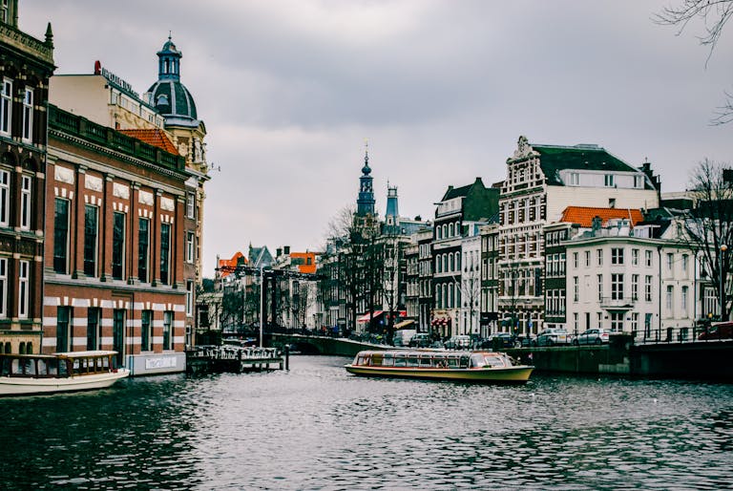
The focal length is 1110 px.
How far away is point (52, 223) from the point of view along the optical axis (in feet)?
197

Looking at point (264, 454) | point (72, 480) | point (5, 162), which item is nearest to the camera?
point (72, 480)

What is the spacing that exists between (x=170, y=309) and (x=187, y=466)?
154ft

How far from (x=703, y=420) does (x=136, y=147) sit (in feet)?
132

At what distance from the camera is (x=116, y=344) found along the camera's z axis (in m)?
69.0

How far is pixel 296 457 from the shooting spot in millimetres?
32938

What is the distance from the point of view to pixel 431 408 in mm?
51812

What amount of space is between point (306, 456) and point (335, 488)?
248 inches

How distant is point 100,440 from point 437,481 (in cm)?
1259

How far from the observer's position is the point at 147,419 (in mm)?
42969

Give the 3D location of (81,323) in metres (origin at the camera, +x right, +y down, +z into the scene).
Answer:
(-16.30, 4.45, 63.47)

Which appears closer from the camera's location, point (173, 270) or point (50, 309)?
point (50, 309)

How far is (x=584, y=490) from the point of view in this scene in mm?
27000

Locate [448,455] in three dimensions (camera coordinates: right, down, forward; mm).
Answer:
(2475, 6354, 33656)

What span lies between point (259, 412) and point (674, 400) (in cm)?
2194

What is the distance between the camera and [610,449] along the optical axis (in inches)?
1399

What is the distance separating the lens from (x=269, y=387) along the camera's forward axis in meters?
67.6

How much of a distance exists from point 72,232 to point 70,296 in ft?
11.8

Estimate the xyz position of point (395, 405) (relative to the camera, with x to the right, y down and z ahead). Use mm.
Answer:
(1408, 7731, 53656)

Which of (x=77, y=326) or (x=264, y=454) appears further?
(x=77, y=326)

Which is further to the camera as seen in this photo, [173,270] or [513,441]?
[173,270]

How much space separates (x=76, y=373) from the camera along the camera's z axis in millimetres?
55562

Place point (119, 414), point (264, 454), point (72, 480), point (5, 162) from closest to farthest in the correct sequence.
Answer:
point (72, 480)
point (264, 454)
point (119, 414)
point (5, 162)
